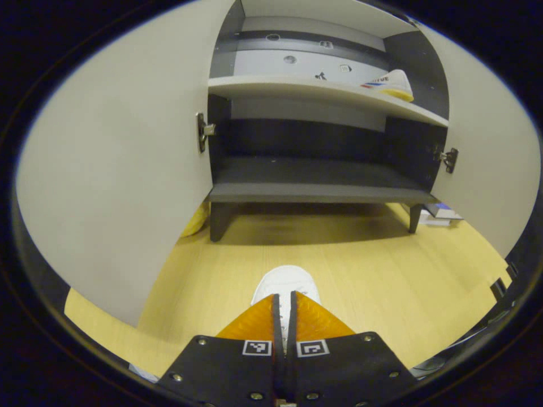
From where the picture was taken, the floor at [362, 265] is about 27 cm away.
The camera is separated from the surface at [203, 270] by 27 cm.
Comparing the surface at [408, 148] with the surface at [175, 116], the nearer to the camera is the surface at [175, 116].
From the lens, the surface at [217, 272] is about 27 cm away.
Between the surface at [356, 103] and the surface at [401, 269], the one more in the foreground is the surface at [401, 269].
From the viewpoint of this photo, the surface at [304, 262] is 28 cm away.
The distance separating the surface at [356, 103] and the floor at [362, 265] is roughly 40 cm.
